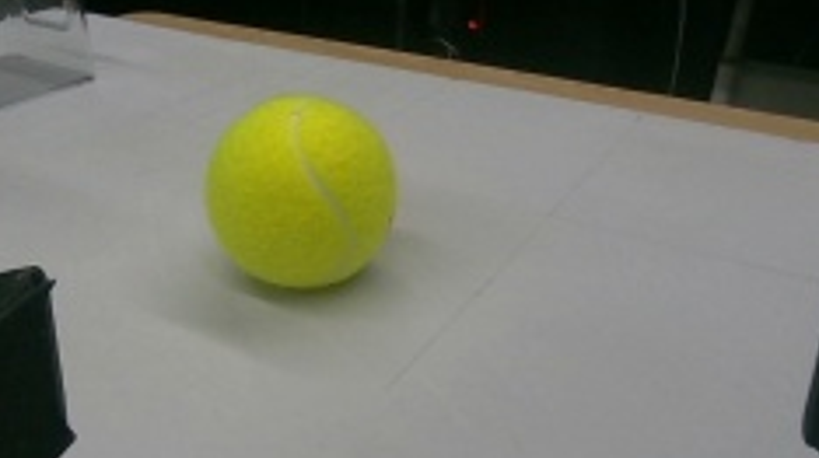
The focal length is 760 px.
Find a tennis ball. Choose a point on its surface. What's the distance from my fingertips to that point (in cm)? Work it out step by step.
Where the fingertips would meet: pixel (429, 330), depth ≈ 11.2 cm
Tennis ball: pixel (302, 176), depth ≈ 23.3 cm
Forward = object depth − fingertip depth = 23.3 − 11.2 = 12.1 cm
Right of the fingertips ≈ -2.9 cm
Down from the fingertips ≈ -3.8 cm
Straight-line distance = √(forward² + right² + down²) = √(12.1² + (-2.9)² + (-3.8)²) = 13.0 cm
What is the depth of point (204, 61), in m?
0.526
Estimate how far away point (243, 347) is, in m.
0.244
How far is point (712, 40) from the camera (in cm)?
153.9
